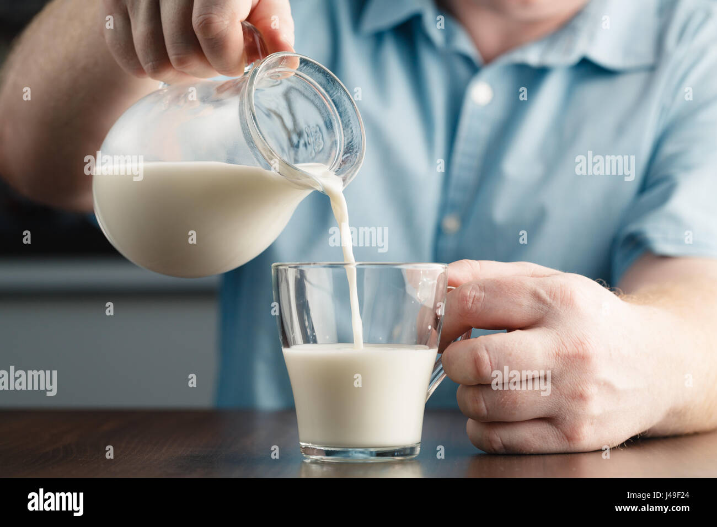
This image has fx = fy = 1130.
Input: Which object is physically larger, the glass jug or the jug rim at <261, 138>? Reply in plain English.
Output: Between the glass jug and the jug rim at <261, 138>, the bigger item is the glass jug.
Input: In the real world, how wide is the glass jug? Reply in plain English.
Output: The real-world width of the glass jug is close to 9.8 cm.
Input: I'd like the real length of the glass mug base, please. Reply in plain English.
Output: In real life, the glass mug base is about 5.8 cm long.
